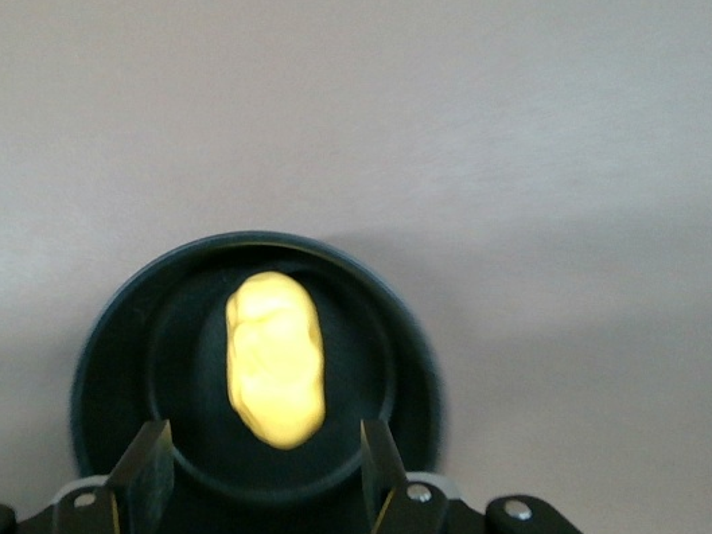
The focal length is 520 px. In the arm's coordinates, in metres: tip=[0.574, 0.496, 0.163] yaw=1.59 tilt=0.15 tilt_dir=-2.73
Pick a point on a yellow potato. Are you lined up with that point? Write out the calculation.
Yellow potato: pixel (273, 323)
Spot straight below the gripper: (287, 372)
Error right in the picture ≈ -0.007 m
Error up in the picture ≈ 0.025 m
Picture right, in the arm's axes = (cos(yaw), sin(yaw)) = (cos(1.59), sin(1.59)) = (-0.019, 1.000)
Picture up, in the arm's axes = (-sin(yaw), cos(yaw)) = (-1.000, -0.019)
Move = error right × picture right + error up × picture up = -0.007 × (-0.019, 1.000) + 0.025 × (-1.000, -0.019) = (-0.025, -0.007) m
New position = tip + move = (0.574, 0.496) + (-0.025, -0.007) = (0.549, 0.489) m
Length of the move = √((-0.025)² + (-0.007)²) = 0.026 m
Lined up (within 0.02 m)? 0.026 ≥ 0.02, so no
